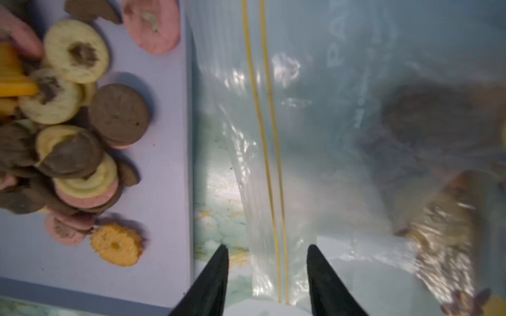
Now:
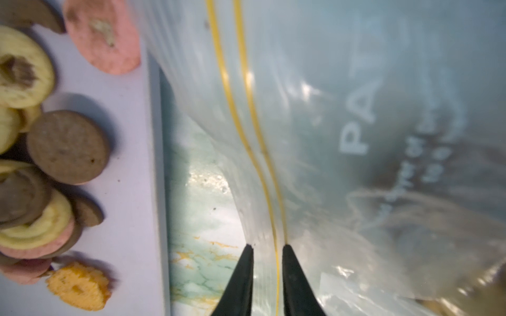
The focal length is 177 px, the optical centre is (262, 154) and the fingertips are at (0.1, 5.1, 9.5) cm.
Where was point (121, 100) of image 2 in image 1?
[160, 75]
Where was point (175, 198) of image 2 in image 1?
[199, 161]
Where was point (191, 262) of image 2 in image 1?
[211, 220]
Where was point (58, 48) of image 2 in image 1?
[113, 36]
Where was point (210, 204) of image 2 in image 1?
[227, 165]
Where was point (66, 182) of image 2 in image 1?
[114, 147]
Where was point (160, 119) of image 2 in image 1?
[191, 89]
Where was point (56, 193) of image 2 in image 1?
[106, 155]
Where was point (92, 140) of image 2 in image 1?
[138, 106]
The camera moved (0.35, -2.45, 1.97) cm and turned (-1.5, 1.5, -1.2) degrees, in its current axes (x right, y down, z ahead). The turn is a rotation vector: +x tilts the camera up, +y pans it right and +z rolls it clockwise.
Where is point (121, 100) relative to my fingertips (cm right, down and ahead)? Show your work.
Match in image 1: (160, 75)
Lens distortion: small, but non-square pixels can throw off triangulation
Depth by eye ≈ 8.5 cm
Right of the camera = (x − centre x) × depth ÷ focal length = (121 − 262) × 8.5 ÷ 177 = -6.8 cm
Down from the camera = (y − centre y) × depth ÷ focal length = (100 − 154) × 8.5 ÷ 177 = -2.6 cm
From the fingertips = (right, down, depth) − fingertips = (-6.8, -2.6, 8.5) − (0.1, 5.1, 9.5) = (-6.9, -7.7, -1.0) cm
Would the fingertips close on that exact spot? no
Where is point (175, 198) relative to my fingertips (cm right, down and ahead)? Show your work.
Match in image 1: (199, 161)
Lens distortion: small
Without the rotation = (199, 161) rotated by (1.5, -1.5, 1.2) degrees = (194, 155)
Shift in y = 155 − 198 = -43 px
Pixels from centre = 155 − 154 = 1 px
Depth = (focal length × move down − pixels from centre × move ahead) ÷ shift = (177 × (-2.45) − 1 × 1.97) ÷ (-43) = (-433.65 − 1.97) ÷ (-43) = -435.62 ÷ (-43) = 10.1 cm
Right of the camera ≈ -5.0 cm
Down from the camera ≈ 2.3 cm
From the fingertips = (right, down, depth) − fingertips = (-5.0, 2.3, 10.1) − (0.1, 5.1, 9.5) = (-5.1, -2.8, 0.6) cm
Would the fingertips close on that exact spot? no
